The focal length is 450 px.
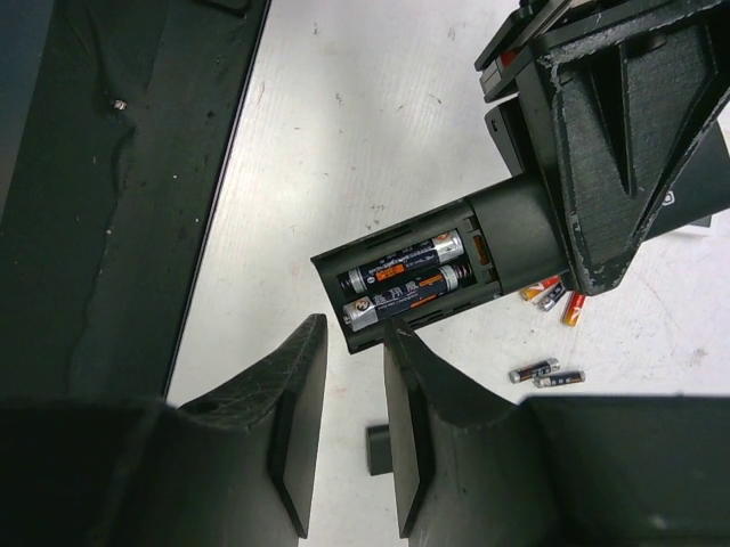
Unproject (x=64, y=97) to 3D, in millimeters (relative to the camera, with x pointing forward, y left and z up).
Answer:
(310, 208, 122)

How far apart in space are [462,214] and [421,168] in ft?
0.672

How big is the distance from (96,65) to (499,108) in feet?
0.951

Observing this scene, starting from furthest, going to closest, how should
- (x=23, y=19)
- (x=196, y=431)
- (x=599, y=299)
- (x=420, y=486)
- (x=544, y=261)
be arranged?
(x=599, y=299)
(x=23, y=19)
(x=544, y=261)
(x=420, y=486)
(x=196, y=431)

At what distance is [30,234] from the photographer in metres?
0.313

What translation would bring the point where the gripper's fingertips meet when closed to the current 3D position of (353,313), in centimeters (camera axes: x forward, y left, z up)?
(1.2, 0.1, 0.4)

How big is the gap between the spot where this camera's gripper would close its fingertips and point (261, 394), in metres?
0.069

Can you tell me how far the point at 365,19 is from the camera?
1.115 feet

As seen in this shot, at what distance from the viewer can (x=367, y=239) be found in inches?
6.49

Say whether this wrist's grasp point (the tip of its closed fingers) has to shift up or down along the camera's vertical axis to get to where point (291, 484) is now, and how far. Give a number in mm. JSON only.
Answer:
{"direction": "down", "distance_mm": 20}

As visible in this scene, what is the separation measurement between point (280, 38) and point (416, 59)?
10.5 cm

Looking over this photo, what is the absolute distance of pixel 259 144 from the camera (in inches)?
13.17

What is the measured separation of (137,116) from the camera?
31.8cm

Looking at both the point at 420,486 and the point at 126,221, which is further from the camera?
the point at 126,221

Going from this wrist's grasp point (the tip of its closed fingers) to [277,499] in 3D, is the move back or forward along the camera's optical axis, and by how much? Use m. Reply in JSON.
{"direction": "back", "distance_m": 0.080}

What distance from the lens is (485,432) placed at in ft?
0.140

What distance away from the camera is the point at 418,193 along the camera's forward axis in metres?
0.355

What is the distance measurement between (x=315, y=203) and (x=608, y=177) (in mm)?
230

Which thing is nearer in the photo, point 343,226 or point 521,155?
point 521,155

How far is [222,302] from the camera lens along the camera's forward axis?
0.338 metres

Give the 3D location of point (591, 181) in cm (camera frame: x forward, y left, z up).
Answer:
(14.6, -7.5, 3.0)

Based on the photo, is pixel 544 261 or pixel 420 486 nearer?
pixel 420 486

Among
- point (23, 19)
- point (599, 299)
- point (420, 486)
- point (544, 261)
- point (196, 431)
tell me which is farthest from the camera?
point (599, 299)

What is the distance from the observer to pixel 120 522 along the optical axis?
3.1 cm

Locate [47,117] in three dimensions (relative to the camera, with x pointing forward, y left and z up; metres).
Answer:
(0.309, 0.220, 0.107)

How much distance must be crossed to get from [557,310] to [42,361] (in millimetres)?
401

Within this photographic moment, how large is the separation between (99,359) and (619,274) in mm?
336
